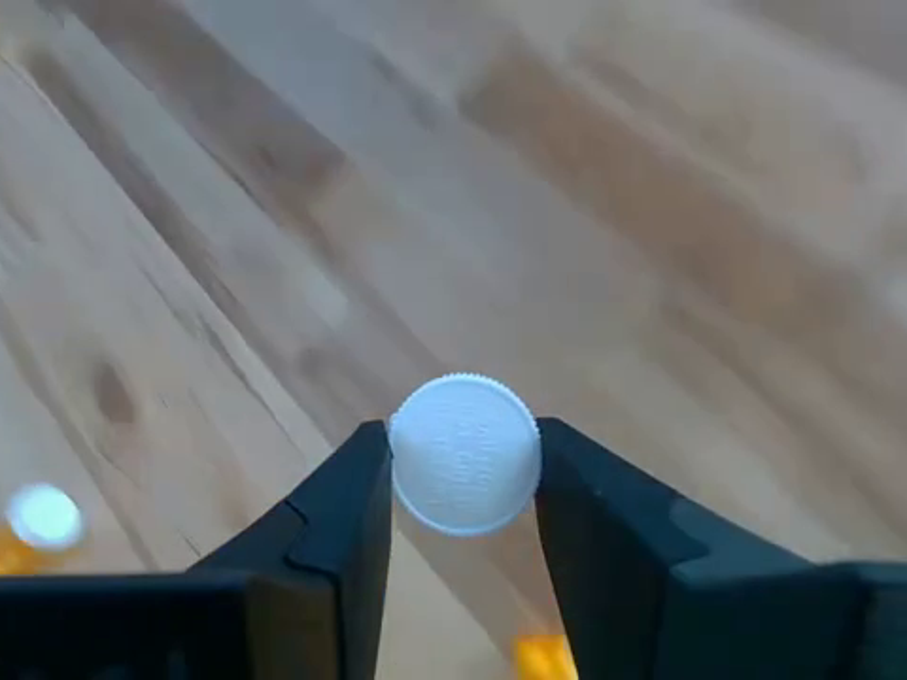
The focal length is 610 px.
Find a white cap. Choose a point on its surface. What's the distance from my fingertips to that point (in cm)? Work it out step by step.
Where the fingertips would meet: at (471, 447), depth ~ 10.9 cm
White cap: at (462, 425), depth ~ 9.8 cm
Ahead = object depth - fingertip depth = 9.8 - 10.9 = -1.1 cm
Right of the fingertips ~ -0.3 cm
Down from the fingertips ~ -0.5 cm
Distance = sqrt(ahead**2 + right**2 + down**2) = sqrt((-1.1)**2 + (-0.3)**2 + (-0.5)**2) = 1.2 cm
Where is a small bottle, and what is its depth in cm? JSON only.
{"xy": [25, 544], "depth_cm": 26.6}
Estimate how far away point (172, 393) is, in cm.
26.6
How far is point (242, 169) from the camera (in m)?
0.284
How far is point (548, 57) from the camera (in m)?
0.245
